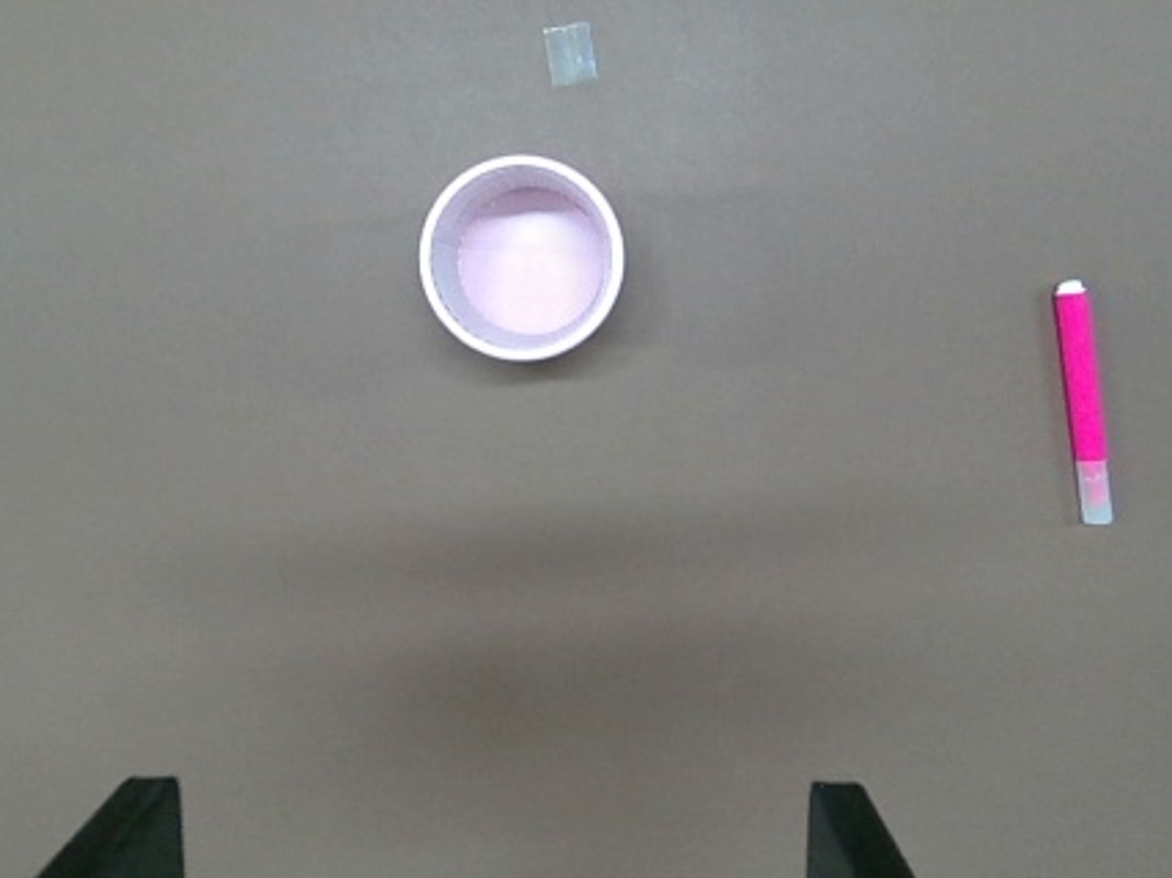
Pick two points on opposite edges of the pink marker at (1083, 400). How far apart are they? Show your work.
Real size ≈ 13.3 cm
Edge pixels: (1070, 280), (1097, 523)
Size in the image = √((1097 - 1070)² + (523 - 280)²) = 244 px
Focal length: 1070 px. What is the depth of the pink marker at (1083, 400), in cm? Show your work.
Distance = focal length · real size / size in the image = 1070 · 13.3 / 244 = 58.3 cm
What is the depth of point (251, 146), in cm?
55.9
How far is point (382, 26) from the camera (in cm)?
55.0
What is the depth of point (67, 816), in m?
0.606
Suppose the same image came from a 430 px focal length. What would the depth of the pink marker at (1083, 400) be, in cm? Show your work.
Distance = focal length · real size / size in the image = 430 · 13.3 / 244 = 23.4 cm
